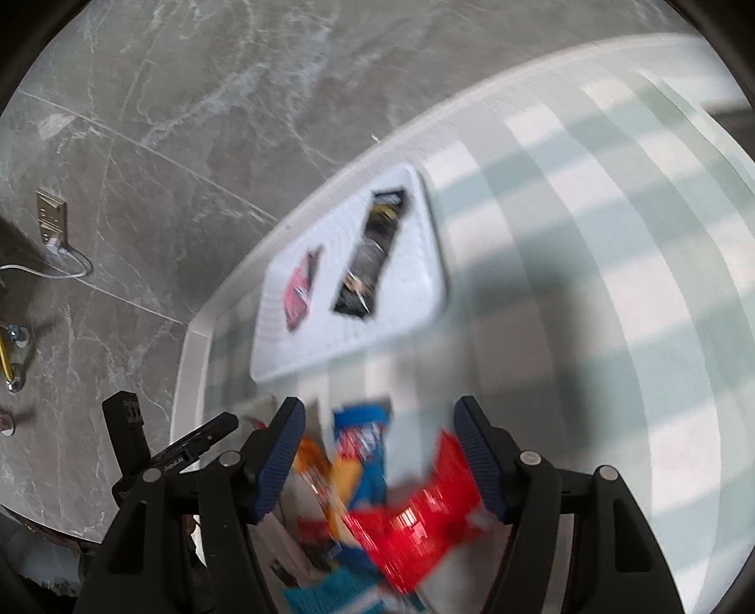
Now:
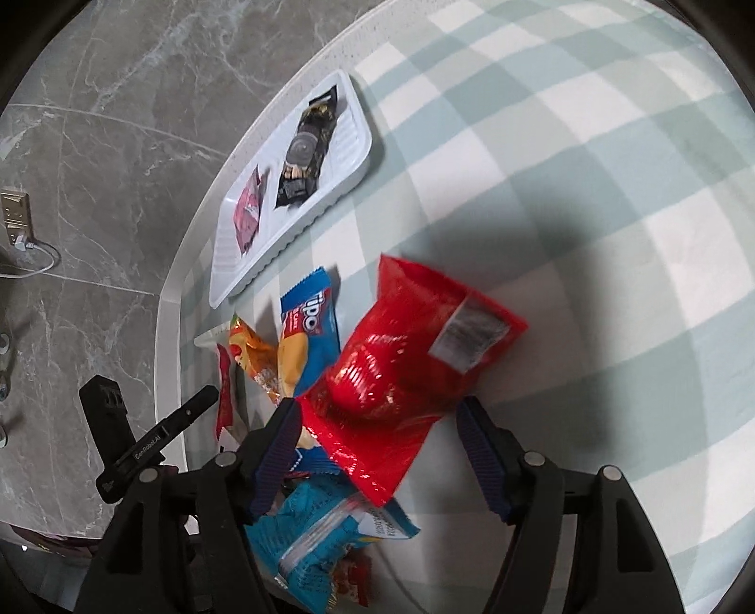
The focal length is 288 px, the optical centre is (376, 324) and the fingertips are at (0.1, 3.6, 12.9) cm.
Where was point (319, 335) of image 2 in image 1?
[371, 462]
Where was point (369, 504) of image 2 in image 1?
[395, 591]
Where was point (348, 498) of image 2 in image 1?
[378, 583]
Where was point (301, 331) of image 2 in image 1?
[357, 458]
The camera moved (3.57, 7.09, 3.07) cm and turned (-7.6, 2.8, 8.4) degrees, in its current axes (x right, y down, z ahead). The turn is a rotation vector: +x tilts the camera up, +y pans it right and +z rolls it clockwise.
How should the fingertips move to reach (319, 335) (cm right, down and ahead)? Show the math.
In image 1: (371, 462)
Lens distortion: too large to triangulate
Depth by eye ≈ 17.9 cm
Right of the camera = (x - centre x) × depth / focal length = (319 - 376) × 17.9 / 288 = -3.5 cm
Down from the camera = (y - centre y) × depth / focal length = (335 - 324) × 17.9 / 288 = 0.7 cm
From the fingertips = (right, down, depth) - fingertips = (-3.5, 0.7, 17.9) - (0.1, 3.6, 12.9) = (-3.6, -2.9, 5.0) cm
Is that point where the fingertips would close? no
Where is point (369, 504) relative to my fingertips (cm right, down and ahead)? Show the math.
In image 1: (395, 591)
Lens distortion: too large to triangulate
Depth by eye ≈ 13.4 cm
Right of the camera ≈ -0.4 cm
Down from the camera ≈ 9.7 cm
From the fingertips = (right, down, depth) - fingertips = (-0.4, 9.7, 13.4) - (0.1, 3.6, 12.9) = (-0.5, 6.1, 0.5) cm
Is that point where the fingertips would close? no
